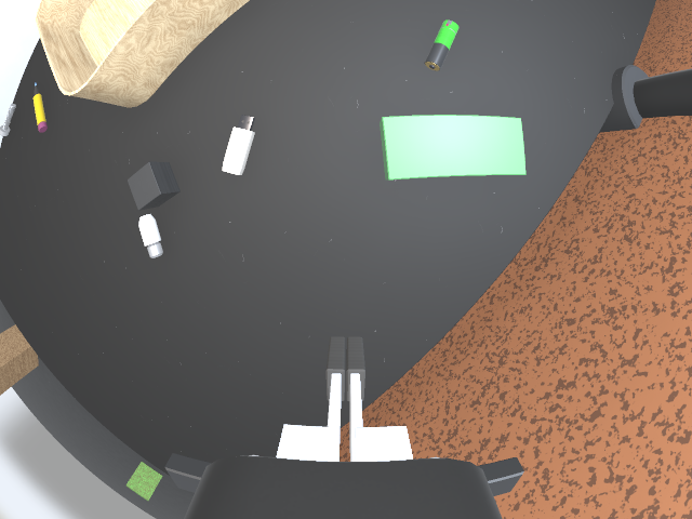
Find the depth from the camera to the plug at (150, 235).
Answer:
232 mm
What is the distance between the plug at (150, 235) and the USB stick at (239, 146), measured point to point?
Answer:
121 mm
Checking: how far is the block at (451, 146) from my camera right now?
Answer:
194 mm
